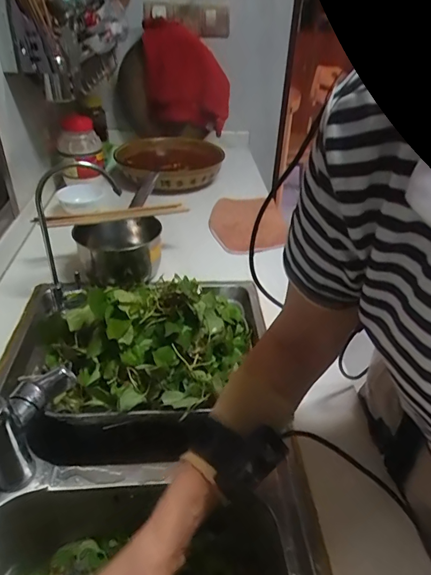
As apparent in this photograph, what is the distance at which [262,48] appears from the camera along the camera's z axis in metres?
1.36

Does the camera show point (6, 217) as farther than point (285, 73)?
No

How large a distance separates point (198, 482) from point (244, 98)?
1278mm

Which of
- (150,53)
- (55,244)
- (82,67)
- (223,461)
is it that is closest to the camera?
(223,461)

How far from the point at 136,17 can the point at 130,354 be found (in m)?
1.22

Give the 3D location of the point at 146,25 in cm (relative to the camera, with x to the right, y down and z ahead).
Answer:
(-20.3, -76.6, 121.6)

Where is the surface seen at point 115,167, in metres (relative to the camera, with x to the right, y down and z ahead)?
(-0.328, -0.390, 1.358)

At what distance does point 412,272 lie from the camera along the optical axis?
25.7cm

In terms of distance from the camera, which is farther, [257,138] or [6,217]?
[257,138]

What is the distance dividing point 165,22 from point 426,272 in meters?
1.31

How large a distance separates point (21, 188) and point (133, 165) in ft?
1.08

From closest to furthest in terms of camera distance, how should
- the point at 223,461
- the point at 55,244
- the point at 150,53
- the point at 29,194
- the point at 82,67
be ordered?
1. the point at 223,461
2. the point at 55,244
3. the point at 82,67
4. the point at 29,194
5. the point at 150,53

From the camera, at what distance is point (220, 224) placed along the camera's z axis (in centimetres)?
100.0

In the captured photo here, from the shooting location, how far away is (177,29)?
1.28m

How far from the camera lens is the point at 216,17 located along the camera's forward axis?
129.6 cm

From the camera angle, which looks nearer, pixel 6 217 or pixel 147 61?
pixel 6 217

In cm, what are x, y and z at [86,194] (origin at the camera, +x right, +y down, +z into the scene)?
(-31.8, -23.1, 102.9)

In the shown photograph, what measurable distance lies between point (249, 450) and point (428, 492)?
0.19 meters

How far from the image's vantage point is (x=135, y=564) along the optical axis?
1.150 ft

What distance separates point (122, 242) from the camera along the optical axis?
87.1cm

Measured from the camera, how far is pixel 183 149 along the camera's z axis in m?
1.26

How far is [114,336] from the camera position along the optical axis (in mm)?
599

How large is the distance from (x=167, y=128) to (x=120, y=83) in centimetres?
21.6
